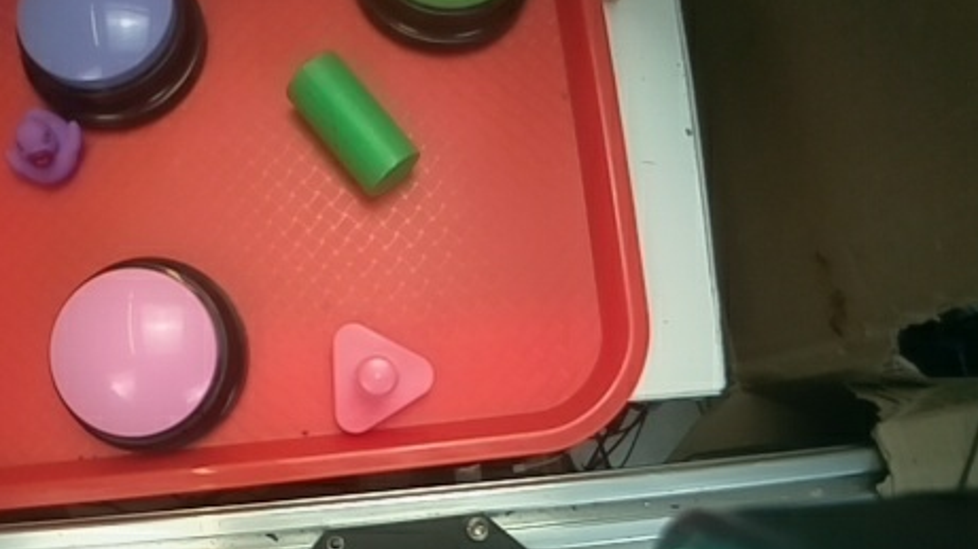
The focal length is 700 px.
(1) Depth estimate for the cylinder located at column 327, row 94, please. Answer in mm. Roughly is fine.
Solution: About 295 millimeters.
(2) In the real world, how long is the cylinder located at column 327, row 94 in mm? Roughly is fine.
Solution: It measures roughly 63 millimeters.
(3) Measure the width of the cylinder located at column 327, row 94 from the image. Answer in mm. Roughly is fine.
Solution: Probably around 29 millimeters.
